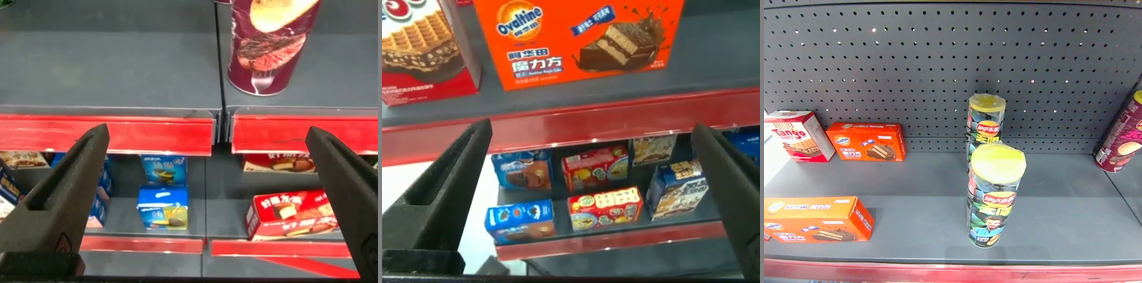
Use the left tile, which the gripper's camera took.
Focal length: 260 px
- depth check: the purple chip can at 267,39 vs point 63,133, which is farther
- point 63,133
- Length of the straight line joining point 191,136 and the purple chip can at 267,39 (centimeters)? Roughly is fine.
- about 11 centimeters
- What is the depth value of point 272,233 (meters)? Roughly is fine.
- about 0.53 meters
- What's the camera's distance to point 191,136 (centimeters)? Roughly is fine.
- about 25 centimeters
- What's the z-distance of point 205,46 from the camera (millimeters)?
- about 305 millimeters
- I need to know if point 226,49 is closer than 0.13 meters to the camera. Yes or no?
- no
